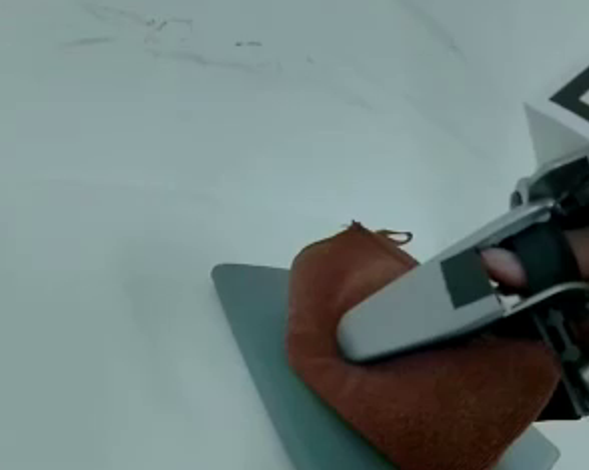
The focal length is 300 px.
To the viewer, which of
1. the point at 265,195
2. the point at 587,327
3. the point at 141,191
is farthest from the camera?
the point at 265,195

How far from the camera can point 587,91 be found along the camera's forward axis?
9.5 cm

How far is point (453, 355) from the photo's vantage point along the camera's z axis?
0.110 meters

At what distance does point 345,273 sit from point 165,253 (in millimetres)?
154

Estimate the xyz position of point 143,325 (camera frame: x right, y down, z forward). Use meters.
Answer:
(-0.089, 0.046, 0.172)

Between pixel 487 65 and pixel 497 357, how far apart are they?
1.710 ft

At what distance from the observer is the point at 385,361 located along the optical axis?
0.124m

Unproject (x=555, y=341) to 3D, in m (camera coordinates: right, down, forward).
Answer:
(0.126, 0.046, 0.105)

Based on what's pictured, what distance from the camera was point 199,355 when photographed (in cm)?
16.2

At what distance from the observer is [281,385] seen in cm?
13.6

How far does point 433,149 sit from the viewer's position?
47.1cm

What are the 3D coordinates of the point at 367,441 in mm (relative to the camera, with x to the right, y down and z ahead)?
(27, 89, 109)

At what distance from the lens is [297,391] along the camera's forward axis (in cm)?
13.3

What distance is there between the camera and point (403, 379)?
0.117 metres

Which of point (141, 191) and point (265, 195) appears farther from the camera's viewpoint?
point (265, 195)

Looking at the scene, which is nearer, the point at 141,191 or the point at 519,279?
the point at 519,279

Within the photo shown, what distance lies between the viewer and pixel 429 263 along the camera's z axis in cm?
11.6

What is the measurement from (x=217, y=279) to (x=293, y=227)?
183 millimetres

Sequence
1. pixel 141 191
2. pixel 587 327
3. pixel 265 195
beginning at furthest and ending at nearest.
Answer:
pixel 265 195, pixel 141 191, pixel 587 327

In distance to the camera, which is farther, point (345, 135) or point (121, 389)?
point (345, 135)

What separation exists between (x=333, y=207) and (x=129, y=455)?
393 mm

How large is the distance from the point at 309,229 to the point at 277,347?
24.3cm
